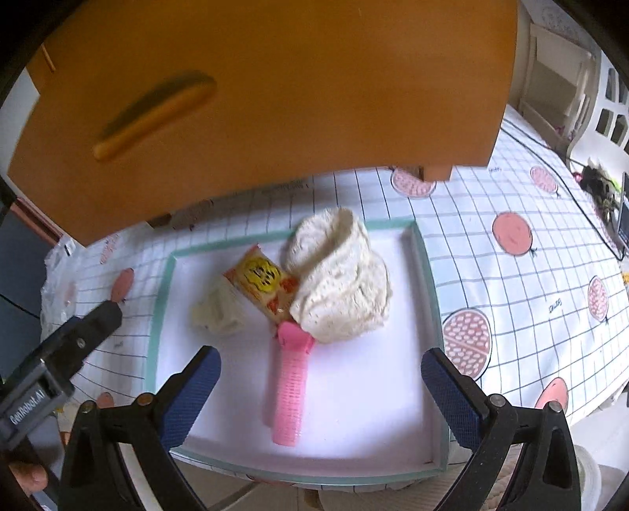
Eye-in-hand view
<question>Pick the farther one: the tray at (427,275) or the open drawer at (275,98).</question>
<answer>The tray.</answer>
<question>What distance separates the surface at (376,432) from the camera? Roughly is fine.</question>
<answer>Approximately 171 millimeters.</answer>
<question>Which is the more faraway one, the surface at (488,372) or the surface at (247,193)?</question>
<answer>The surface at (247,193).</answer>
